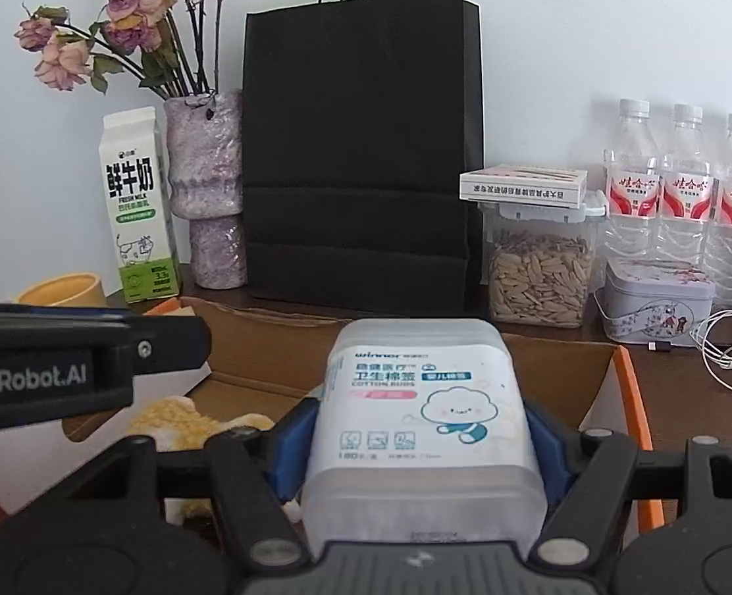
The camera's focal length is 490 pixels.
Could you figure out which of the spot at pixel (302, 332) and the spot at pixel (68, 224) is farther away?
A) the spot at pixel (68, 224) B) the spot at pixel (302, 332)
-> A
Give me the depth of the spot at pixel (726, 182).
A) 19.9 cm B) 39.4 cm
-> B
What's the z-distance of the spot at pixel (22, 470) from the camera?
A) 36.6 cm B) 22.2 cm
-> B
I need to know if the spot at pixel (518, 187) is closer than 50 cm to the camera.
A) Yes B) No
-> A
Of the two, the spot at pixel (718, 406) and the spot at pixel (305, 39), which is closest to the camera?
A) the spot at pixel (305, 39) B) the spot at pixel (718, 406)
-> B
